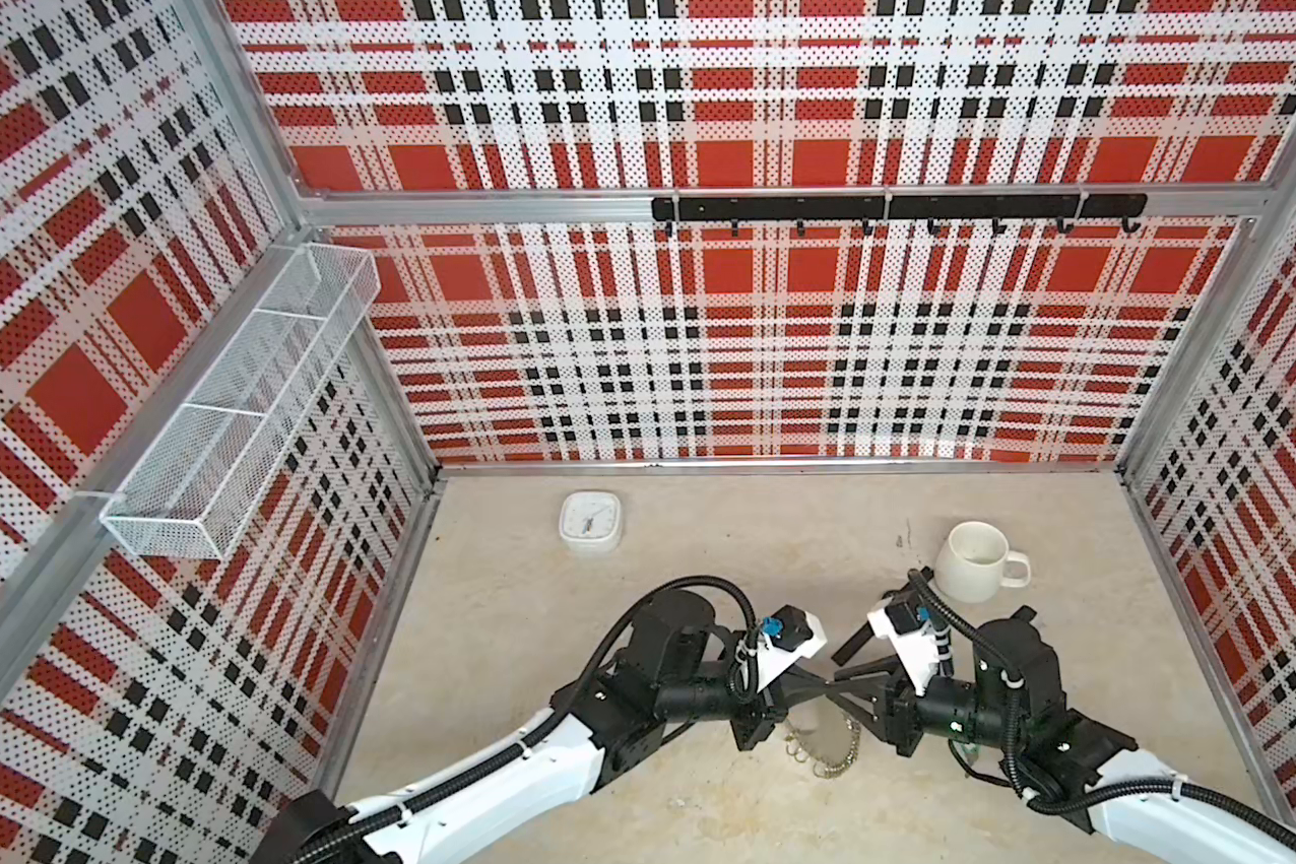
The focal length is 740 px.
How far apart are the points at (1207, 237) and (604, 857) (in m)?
1.085
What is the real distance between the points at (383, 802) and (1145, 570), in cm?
105.0
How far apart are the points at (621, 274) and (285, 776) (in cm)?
77.1
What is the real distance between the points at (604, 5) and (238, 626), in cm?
78.0
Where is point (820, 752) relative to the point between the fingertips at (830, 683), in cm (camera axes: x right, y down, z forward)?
0.2, 10.9, 12.8
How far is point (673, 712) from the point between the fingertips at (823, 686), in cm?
17.4
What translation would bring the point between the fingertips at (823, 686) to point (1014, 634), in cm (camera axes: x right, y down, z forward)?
15.4, -7.0, -12.0
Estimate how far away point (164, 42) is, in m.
0.743
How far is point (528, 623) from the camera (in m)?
1.055
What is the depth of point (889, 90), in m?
0.840
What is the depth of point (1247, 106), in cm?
85.4
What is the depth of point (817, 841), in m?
0.859
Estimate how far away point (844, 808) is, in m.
0.882
